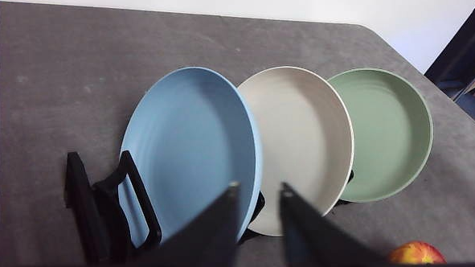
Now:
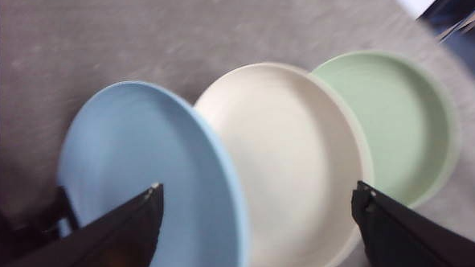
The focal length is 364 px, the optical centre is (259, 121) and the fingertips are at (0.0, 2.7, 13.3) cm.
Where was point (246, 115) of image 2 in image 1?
[264, 113]
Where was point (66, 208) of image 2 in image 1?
[129, 166]
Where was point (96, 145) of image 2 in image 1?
[152, 126]
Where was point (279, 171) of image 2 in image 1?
[288, 155]
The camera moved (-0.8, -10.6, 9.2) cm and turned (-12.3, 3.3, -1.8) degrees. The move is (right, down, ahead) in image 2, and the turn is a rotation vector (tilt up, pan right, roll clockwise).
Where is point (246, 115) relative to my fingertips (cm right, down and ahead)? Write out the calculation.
Same point in image 1: (264, 113)
Lens distortion: small
With the camera's turn undone = (264, 113) rotated by (12.3, -3.3, 1.8) degrees = (244, 33)
Disparity in y = 33 - 115 = -82 px
Pixels from centre = 33 - 121 = -88 px
Depth = (focal length * move down - pixels from centre * move ahead) / disparity = (364 * (-10.6) - (-88) * 9.2) / (-82) = (-3858.4 - (-809.6)) / (-82) = -3048.8 / (-82) = 37.2 cm
Right of the camera = (x - centre x) * depth / focal length = (246 - 259) * 37.2 / 364 = -1.3 cm
Down from the camera = (y - centre y) * depth / focal length = (115 - 121) * 37.2 / 364 = -0.6 cm
Offset = (right, down, depth) - fingertips = (-1.3, -0.6, 37.2) - (0.0, 2.7, 13.3) = (-1.3, -3.3, 23.9) cm
Between the fingers? no
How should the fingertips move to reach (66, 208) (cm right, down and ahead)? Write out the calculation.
Same point in image 1: (129, 166)
Lens distortion: small
With the camera's turn undone = (129, 166) rotated by (12.3, -3.3, 1.8) degrees = (105, 83)
Disparity in y = 83 - 208 = -125 px
Pixels from centre = 83 - 121 = -38 px
Depth = (focal length * move down - pixels from centre * move ahead) / disparity = (364 * (-10.6) - (-38) * 9.2) / (-125) = (-3858.4 - (-349.6)) / (-125) = -3508.8 / (-125) = 28.1 cm
Right of the camera = (x - centre x) * depth / focal length = (66 - 259) * 28.1 / 364 = -14.9 cm
Down from the camera = (y - centre y) * depth / focal length = (208 - 121) * 28.1 / 364 = 6.7 cm
Offset = (right, down, depth) - fingertips = (-14.9, 6.7, 28.1) - (0.0, 2.7, 13.3) = (-14.9, 4.0, 14.8) cm
Between the fingers? no
